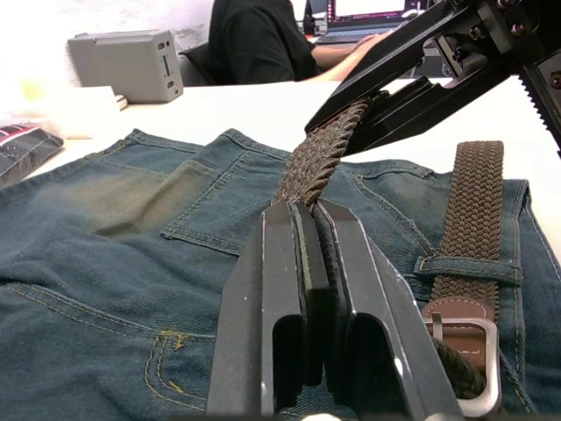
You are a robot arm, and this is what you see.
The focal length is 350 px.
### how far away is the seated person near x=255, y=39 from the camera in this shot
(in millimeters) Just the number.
820

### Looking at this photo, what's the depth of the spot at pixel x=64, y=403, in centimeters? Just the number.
18.2

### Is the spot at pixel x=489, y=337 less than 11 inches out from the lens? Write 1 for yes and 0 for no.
1

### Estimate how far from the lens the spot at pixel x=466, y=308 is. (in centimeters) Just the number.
17.5

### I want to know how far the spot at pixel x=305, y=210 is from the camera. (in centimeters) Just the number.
8.5

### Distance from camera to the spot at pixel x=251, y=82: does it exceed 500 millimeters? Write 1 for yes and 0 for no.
1

